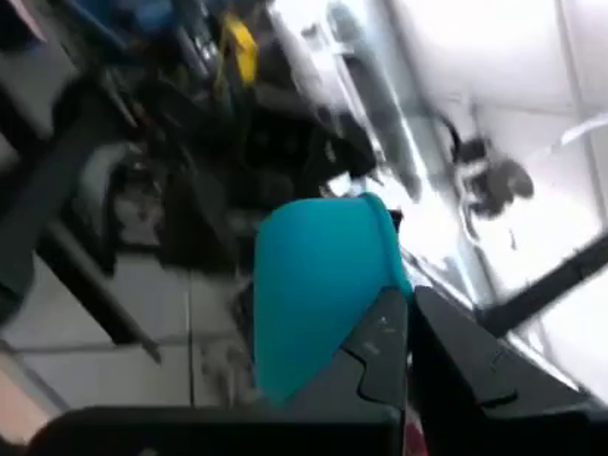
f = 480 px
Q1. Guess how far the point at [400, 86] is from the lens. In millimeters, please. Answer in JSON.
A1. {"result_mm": 4278}

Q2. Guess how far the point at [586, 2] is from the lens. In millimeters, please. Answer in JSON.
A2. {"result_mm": 2163}

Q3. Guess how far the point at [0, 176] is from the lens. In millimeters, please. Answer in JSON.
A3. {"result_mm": 810}

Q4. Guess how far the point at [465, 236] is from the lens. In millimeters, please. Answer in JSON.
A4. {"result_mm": 4404}

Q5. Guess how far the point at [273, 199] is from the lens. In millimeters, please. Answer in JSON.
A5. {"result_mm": 312}

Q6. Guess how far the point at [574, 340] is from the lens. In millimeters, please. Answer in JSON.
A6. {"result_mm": 3389}

